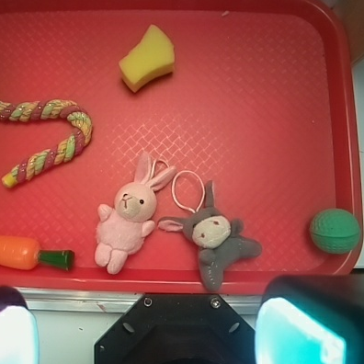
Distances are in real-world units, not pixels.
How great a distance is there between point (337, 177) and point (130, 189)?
197 millimetres

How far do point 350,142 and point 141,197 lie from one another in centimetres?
20.1

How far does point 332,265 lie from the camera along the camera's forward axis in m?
0.286

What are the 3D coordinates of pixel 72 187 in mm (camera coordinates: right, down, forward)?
(-103, 5, 279)

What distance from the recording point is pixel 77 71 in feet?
0.978

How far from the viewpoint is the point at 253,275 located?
0.279m

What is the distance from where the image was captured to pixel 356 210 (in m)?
0.289

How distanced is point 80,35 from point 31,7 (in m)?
0.064

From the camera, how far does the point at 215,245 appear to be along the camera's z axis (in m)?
0.252

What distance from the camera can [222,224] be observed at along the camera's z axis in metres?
0.253

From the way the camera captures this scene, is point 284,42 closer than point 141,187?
No

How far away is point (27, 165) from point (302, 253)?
267 mm

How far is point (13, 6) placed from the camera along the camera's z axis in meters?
0.297

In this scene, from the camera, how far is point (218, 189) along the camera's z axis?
292mm

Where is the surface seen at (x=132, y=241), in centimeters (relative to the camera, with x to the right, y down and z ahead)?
(-4.1, 5.0, 25.3)

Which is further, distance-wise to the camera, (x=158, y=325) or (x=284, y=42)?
(x=284, y=42)

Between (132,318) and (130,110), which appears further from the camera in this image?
(130,110)
